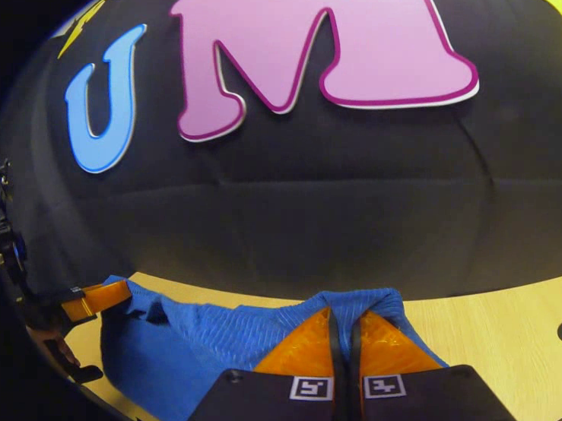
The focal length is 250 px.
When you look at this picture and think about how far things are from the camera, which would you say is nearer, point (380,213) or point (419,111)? Point (419,111).
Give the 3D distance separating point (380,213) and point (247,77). Roughly 22.8 cm in a straight line.
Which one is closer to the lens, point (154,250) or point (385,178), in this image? Point (385,178) sits closer.
